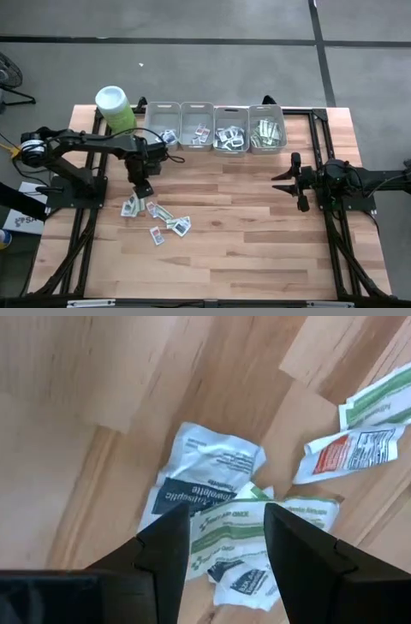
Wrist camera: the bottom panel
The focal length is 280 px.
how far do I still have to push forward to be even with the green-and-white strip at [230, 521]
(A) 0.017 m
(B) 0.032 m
(A) 0.017 m
